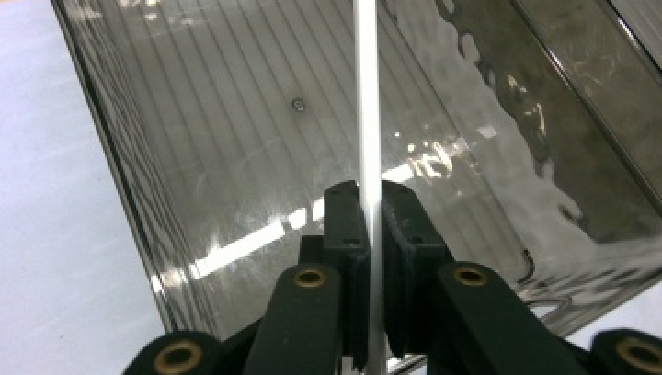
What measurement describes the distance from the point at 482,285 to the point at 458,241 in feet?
0.438

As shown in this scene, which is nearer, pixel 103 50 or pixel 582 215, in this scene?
pixel 582 215

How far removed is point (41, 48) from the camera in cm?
20.0

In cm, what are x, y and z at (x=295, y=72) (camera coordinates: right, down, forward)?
(-1.9, -6.1, 21.3)

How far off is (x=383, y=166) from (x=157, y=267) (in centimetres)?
12.3

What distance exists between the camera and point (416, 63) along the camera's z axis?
223 mm

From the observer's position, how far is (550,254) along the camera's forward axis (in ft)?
0.605

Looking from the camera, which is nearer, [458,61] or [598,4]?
[598,4]

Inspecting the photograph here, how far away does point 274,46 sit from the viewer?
0.216 m

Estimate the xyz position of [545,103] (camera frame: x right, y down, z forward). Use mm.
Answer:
(84, -33, 155)

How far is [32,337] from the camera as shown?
16.3 cm

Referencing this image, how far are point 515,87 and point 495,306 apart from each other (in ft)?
0.428

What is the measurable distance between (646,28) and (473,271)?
278 mm

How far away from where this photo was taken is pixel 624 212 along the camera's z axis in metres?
0.140

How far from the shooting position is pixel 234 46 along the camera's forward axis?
0.213 m

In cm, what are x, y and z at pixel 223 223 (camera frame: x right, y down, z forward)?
(-5.0, 1.7, 18.4)

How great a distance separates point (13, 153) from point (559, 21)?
0.255m

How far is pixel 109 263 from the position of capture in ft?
0.574

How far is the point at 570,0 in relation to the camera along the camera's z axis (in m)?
0.167

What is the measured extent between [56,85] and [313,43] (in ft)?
0.431

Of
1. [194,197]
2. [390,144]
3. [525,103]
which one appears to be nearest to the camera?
[525,103]

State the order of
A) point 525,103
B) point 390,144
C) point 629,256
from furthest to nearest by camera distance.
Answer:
point 390,144 > point 525,103 > point 629,256

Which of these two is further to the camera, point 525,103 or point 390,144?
point 390,144
